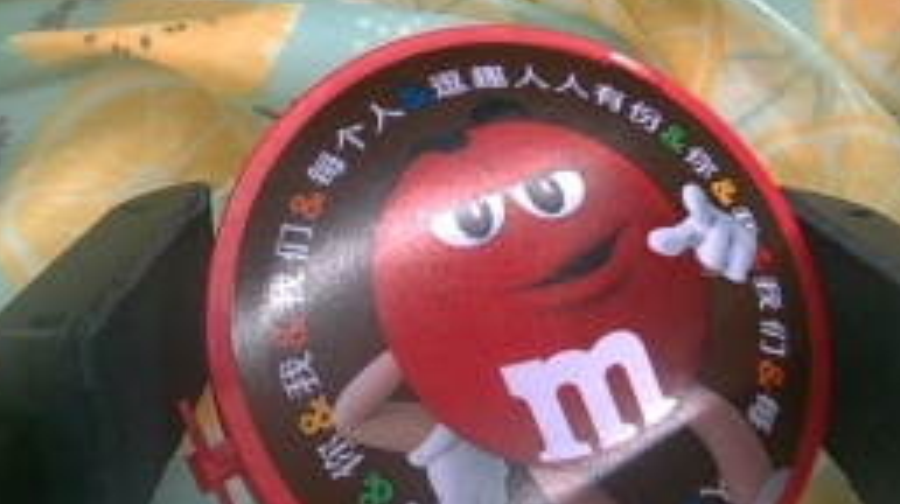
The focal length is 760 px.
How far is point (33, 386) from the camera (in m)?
0.07
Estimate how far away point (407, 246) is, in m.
0.08
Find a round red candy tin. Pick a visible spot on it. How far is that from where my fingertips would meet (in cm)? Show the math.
Where the fingertips would meet: at (502, 269), depth ≈ 11.2 cm
Round red candy tin: at (520, 334), depth ≈ 7.9 cm
Ahead = object depth - fingertip depth = 7.9 - 11.2 = -3.3 cm
Right of the fingertips ≈ -0.1 cm
Down from the fingertips ≈ 0.6 cm
Distance = √(ahead² + right² + down²) = √((-3.3)² + (-0.1)² + 0.6²) = 3.4 cm
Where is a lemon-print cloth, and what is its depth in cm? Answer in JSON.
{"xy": [8, 89], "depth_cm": 13.8}
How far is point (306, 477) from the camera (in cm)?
7.2
